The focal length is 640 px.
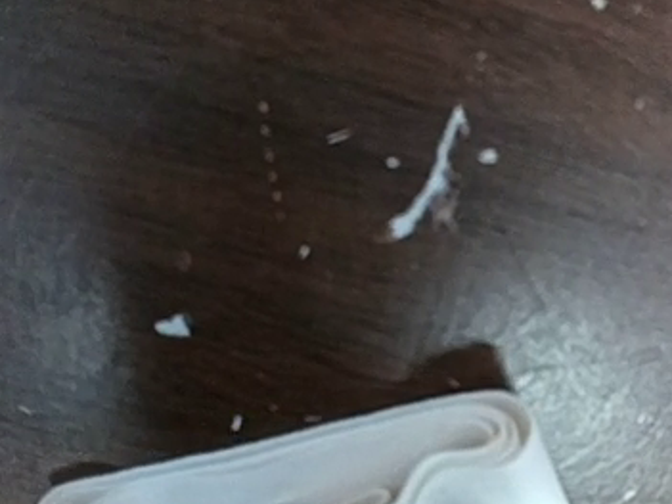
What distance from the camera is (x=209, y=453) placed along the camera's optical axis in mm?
82

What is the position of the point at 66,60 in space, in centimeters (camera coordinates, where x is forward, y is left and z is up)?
(6.3, 2.9, 2.0)

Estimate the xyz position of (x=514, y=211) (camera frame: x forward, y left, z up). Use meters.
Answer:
(0.071, -0.020, 0.005)

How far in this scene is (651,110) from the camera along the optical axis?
6.7cm

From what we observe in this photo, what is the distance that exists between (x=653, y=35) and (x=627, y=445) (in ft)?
0.193

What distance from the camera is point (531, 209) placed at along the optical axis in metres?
0.071

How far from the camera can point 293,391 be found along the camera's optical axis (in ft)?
0.257

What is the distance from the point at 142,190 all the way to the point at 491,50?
4.0 centimetres

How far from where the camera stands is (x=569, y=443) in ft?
0.277

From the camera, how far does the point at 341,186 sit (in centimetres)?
6.9

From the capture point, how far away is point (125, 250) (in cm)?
7.1

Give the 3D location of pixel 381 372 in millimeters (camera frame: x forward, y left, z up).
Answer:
(78, -5, -15)

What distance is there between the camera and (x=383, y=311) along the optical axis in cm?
7.5

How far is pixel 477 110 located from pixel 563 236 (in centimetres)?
1.9

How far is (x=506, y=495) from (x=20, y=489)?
0.230 feet

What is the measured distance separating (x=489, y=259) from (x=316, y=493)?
0.039m

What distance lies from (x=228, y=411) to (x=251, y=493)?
1.3cm

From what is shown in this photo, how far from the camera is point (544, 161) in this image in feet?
0.226
